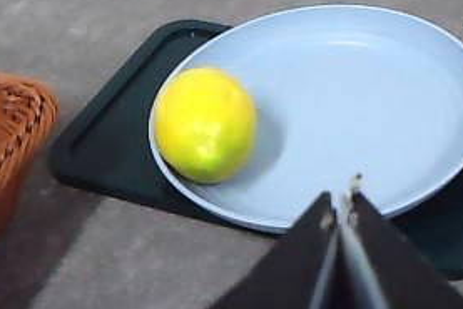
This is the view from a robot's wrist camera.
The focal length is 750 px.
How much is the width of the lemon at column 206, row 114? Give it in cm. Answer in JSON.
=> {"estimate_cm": 6.1}
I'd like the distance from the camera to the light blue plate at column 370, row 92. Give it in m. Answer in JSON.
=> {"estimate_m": 0.475}
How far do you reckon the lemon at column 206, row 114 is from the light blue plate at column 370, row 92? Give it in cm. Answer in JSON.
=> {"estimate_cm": 11.9}
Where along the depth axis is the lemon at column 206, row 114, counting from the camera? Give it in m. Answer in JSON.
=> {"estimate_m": 0.396}
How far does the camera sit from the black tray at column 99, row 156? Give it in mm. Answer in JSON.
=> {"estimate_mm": 451}
